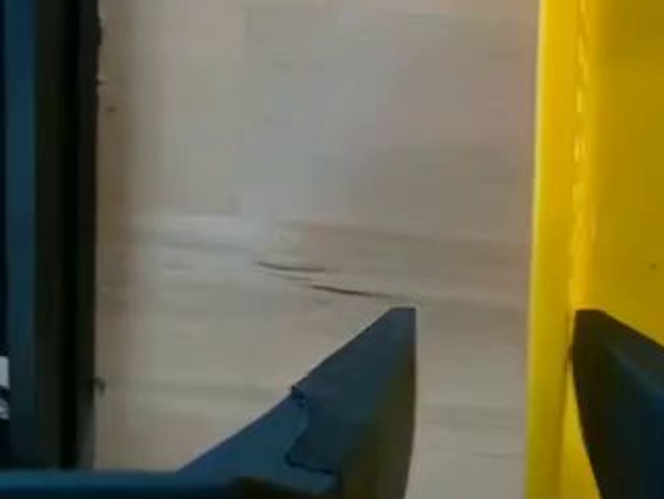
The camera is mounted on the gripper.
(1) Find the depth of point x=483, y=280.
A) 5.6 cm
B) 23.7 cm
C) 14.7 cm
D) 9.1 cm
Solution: C)
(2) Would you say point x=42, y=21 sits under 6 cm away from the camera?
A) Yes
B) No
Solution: B)
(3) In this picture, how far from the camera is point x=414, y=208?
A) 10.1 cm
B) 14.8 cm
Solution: B)
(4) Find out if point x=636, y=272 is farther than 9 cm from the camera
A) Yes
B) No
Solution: A)
